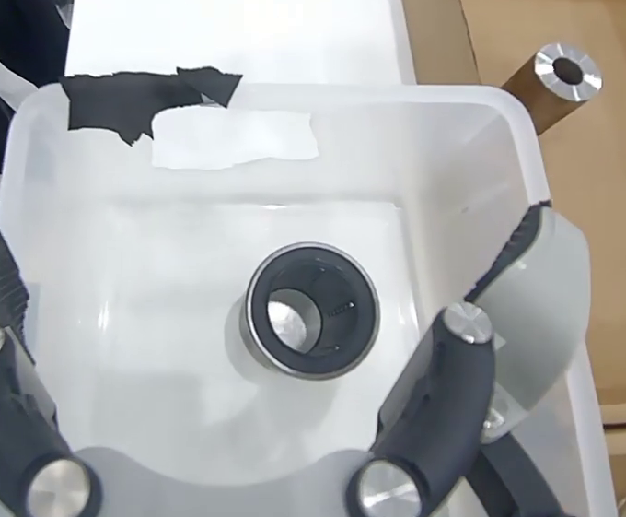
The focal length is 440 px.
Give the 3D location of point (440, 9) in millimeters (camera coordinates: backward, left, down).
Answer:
(-247, -74, -143)

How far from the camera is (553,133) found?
0.952ft

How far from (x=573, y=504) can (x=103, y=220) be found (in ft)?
0.770

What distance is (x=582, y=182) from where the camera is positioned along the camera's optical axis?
0.285m

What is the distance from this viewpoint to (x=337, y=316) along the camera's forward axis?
7.92 inches

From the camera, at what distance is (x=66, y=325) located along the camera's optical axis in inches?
8.62

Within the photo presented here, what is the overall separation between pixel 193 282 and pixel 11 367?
161 mm

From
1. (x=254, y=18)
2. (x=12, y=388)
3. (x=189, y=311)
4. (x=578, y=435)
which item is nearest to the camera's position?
(x=12, y=388)

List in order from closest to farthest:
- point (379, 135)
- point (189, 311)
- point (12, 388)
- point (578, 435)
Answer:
1. point (12, 388)
2. point (578, 435)
3. point (379, 135)
4. point (189, 311)

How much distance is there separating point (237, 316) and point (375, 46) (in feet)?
0.659

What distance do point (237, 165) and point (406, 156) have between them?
0.084 metres

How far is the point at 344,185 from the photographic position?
248 millimetres

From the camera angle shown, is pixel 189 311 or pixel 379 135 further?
pixel 189 311

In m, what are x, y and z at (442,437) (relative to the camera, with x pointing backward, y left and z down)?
(-0.078, -0.020, 0.029)

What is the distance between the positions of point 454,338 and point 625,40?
35.1cm

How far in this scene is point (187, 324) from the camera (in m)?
0.231

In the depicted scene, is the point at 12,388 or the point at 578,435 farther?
the point at 578,435

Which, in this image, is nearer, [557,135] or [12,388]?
[12,388]

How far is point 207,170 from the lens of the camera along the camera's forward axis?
220 mm

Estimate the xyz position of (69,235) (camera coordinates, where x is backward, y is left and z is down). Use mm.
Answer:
(-228, 136, -11)

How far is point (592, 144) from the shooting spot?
0.294m

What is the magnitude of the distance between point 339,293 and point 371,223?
8.0cm

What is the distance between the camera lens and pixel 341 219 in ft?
0.844
